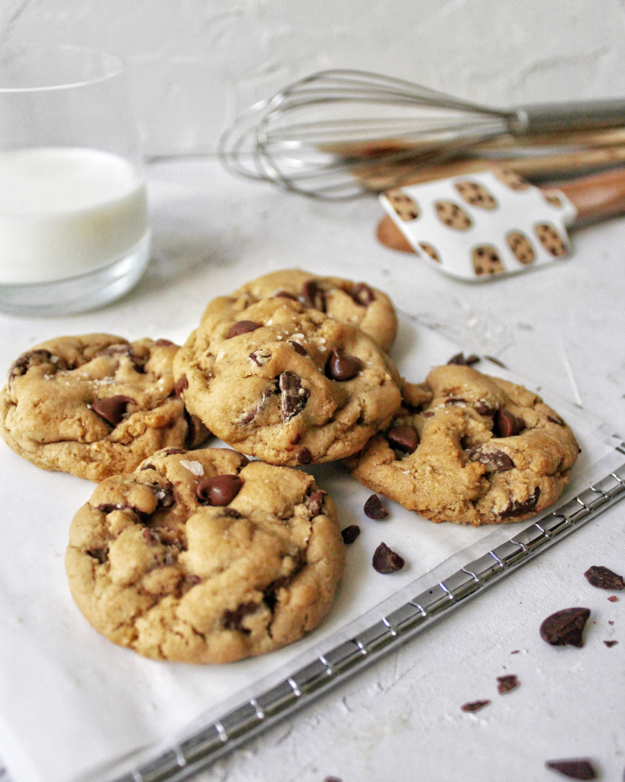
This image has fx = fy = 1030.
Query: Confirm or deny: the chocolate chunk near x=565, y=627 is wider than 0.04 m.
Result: No
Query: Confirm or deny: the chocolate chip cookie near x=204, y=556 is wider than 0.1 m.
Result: No
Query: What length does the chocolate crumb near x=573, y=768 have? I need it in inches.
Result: 0.5 in
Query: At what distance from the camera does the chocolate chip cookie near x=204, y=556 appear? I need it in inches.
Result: 11.3 in
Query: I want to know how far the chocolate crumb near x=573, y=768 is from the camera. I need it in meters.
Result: 0.267 m
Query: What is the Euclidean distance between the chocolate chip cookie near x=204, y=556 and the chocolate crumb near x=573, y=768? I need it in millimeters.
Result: 113 mm
